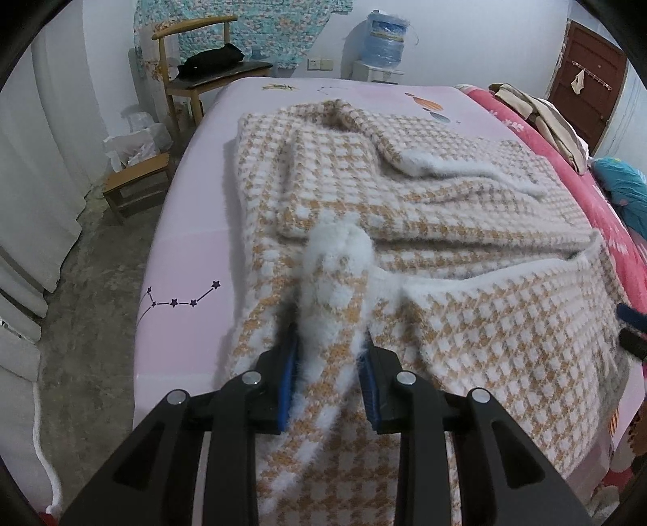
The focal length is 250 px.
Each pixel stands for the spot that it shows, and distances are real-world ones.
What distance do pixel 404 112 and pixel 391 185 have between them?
0.29m

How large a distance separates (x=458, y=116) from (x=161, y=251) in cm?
53.8

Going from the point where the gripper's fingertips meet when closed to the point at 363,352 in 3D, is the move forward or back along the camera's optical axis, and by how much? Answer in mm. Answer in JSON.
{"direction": "back", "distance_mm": 31}

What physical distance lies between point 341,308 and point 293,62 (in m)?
1.72

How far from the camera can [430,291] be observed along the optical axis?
124mm

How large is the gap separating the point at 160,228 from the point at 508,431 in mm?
241

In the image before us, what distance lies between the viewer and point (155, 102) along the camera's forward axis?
99.3 centimetres

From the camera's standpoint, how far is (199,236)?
162 mm

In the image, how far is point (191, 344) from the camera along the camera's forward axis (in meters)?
0.12

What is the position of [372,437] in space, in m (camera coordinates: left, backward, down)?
(-0.022, -0.092, 0.073)

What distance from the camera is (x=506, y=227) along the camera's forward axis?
5.54 inches

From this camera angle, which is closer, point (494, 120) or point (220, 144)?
point (220, 144)

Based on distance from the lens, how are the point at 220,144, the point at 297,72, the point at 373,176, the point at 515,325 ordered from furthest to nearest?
the point at 297,72
the point at 220,144
the point at 373,176
the point at 515,325

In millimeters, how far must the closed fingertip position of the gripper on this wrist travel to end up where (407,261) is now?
64

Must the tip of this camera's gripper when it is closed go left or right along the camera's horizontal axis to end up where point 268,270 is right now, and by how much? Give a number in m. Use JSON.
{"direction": "left", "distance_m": 0.028}

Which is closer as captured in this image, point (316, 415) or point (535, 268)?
point (316, 415)

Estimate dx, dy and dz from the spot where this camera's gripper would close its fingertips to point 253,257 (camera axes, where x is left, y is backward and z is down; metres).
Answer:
(0.038, -0.001, -0.043)

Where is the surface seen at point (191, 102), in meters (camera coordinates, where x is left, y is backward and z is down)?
(0.502, -0.684, -0.648)

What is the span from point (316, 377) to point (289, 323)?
31 millimetres

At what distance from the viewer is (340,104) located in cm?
21.3

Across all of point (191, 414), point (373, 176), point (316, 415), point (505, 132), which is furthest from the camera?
point (505, 132)

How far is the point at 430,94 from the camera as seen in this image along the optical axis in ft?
1.42

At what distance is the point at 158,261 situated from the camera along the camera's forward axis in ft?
0.50

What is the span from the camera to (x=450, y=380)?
0.10 meters

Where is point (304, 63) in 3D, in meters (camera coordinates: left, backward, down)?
(0.128, -1.213, -1.384)

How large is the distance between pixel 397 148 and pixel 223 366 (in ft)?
0.64

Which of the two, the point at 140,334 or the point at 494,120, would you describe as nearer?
the point at 140,334
